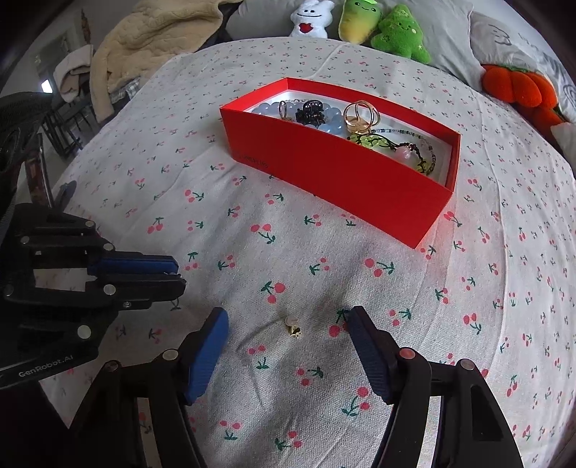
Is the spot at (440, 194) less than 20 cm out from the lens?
Yes
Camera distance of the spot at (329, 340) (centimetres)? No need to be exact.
It's roughly 11 cm from the lens.
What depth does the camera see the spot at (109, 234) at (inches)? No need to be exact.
It's about 6 in away.
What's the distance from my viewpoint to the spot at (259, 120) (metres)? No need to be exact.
It's 0.14 m away.
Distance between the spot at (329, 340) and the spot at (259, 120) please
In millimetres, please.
About 149 mm.
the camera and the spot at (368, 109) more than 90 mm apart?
Yes
